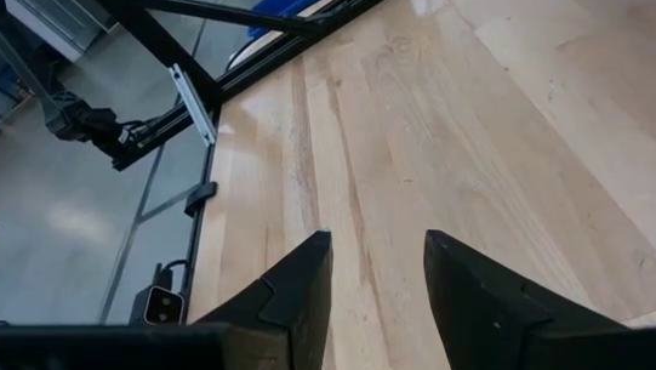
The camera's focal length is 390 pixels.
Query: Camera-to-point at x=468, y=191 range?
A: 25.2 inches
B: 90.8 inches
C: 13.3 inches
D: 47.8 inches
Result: C: 13.3 inches
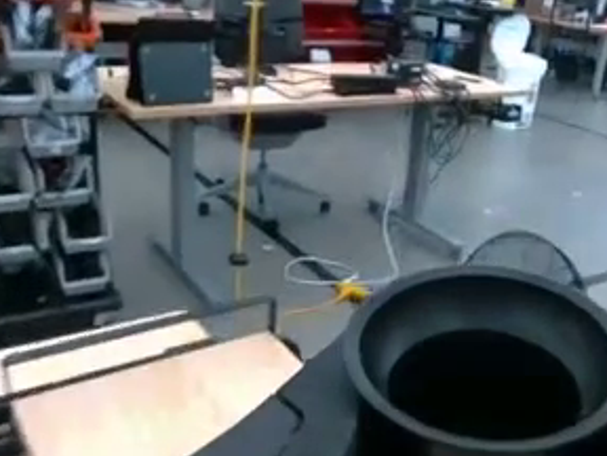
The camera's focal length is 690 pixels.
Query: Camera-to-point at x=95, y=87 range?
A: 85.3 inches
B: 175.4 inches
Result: A: 85.3 inches
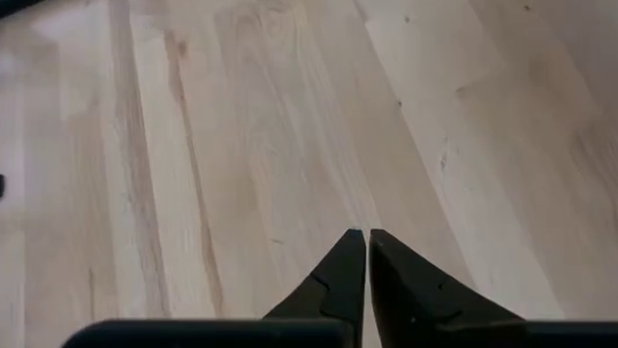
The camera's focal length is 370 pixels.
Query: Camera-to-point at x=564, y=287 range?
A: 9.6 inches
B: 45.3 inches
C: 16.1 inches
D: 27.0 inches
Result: A: 9.6 inches
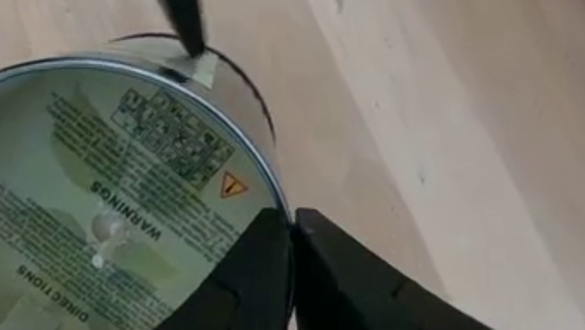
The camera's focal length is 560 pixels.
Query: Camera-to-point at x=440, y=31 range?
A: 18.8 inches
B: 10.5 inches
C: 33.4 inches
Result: B: 10.5 inches
